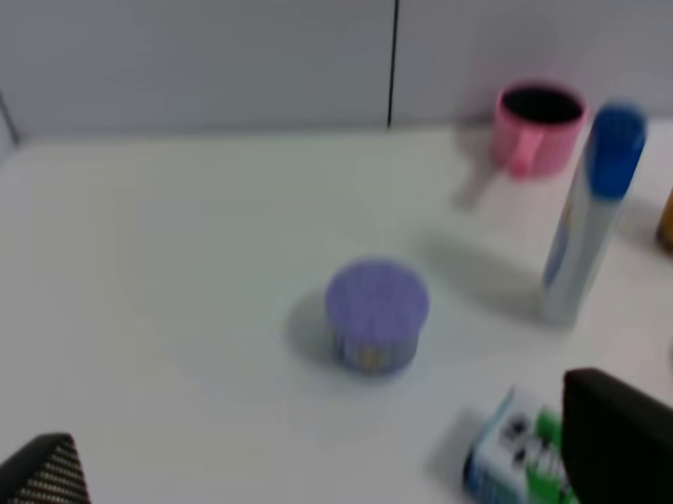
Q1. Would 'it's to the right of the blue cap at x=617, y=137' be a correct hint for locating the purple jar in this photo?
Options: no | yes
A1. no

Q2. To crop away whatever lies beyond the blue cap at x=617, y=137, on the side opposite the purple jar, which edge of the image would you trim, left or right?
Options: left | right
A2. right

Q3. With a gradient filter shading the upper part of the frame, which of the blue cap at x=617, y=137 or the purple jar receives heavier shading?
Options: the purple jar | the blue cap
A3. the blue cap

